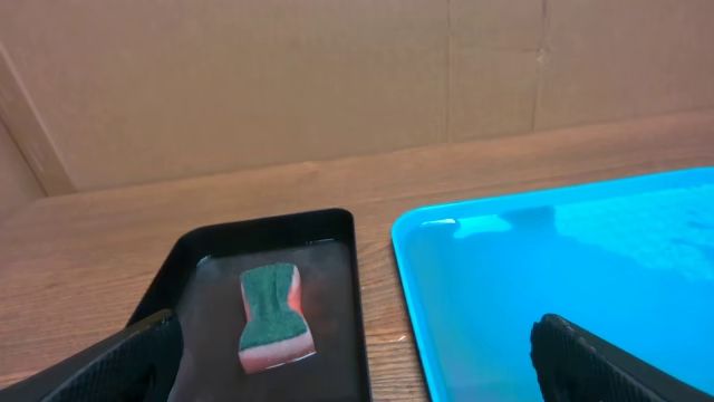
The distance from the camera to the spot at pixel (x=111, y=324) is 342 mm.
Measured from the camera, the cardboard wall located at (x=336, y=78) is 565 mm away.
The distance from the spot at pixel (x=476, y=355) to the cardboard wall located at (x=336, y=78) is 445 mm.
